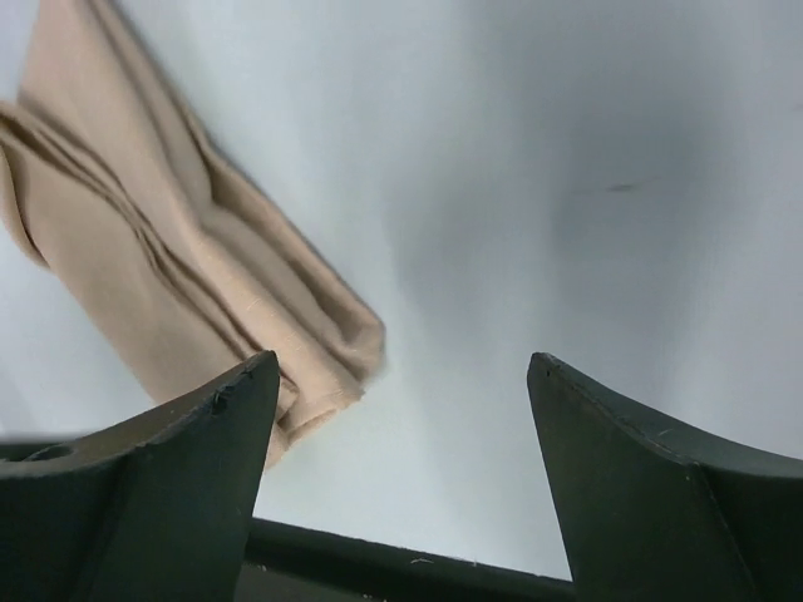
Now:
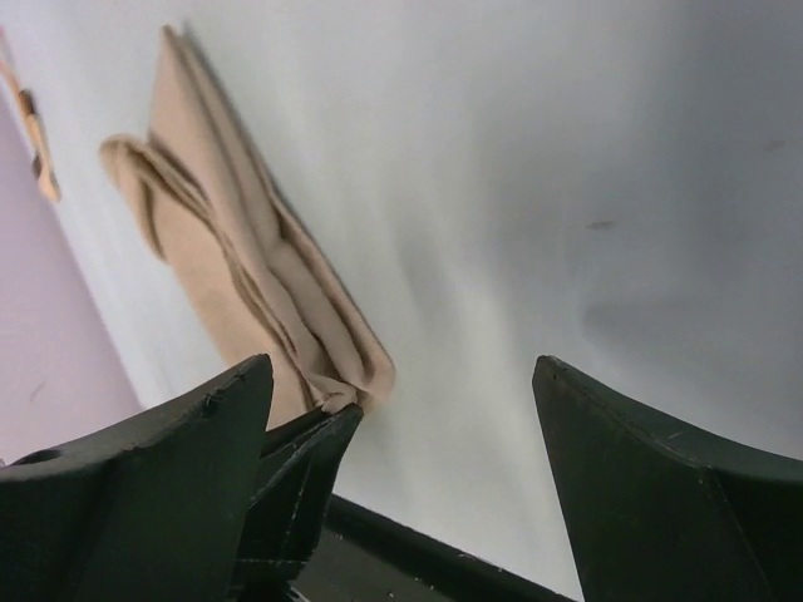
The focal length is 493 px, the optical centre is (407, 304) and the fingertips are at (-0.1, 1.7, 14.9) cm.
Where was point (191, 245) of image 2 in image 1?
[82, 232]
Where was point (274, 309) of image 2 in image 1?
[214, 290]
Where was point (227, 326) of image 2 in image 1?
[141, 328]
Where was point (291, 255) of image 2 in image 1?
[230, 218]
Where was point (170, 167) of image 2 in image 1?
[50, 131]
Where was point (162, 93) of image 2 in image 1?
[44, 37]
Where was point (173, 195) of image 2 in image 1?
[56, 165]
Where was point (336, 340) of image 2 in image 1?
[302, 306]
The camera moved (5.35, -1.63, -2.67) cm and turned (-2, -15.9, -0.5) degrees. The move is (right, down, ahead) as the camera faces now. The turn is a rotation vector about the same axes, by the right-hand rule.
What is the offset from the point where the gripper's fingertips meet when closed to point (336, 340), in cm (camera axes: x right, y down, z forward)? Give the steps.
In image 1: (302, 306)
Lens distortion: small
Corrected for the turn = (302, 306) rotated by (2, 15.9, 0.5) degrees = (440, 289)
Shift in x = 440 - 336 = 104 px
Pixels from centre = 440 - 407 = 33 px
Depth = (focal length * move right - pixels from centre * move ahead) / shift = (493 * 5.35 - 33 * (-2.67)) / 104 = (2637.55 - (-88.11)) / 104 = 2725.66 / 104 = 26.2 cm
Right of the camera = (x - centre x) * depth / focal length = (336 - 407) * 26.2 / 493 = -3.8 cm
Down from the camera = (y - centre y) * depth / focal length = (340 - 304) * 26.2 / 493 = 1.9 cm
Offset = (right, down, depth) - fingertips = (-3.8, 1.9, 26.2) - (-0.1, 1.7, 14.9) = (-3.7, 0.2, 11.3) cm
Between the fingers? no
